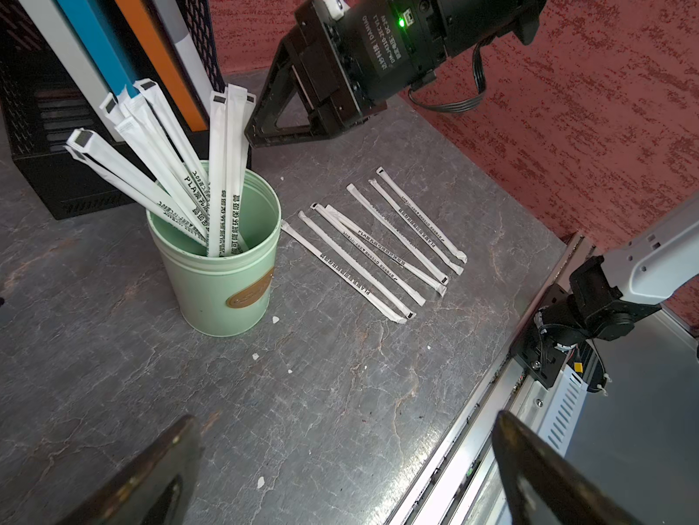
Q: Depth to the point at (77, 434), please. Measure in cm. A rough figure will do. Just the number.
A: 27
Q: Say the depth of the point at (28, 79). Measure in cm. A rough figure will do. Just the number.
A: 43
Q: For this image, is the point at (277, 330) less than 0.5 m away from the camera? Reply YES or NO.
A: YES
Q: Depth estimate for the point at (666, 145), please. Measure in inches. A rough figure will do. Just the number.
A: 21
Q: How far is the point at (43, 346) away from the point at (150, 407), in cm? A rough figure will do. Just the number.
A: 12
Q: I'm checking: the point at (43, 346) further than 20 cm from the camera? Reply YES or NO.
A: YES
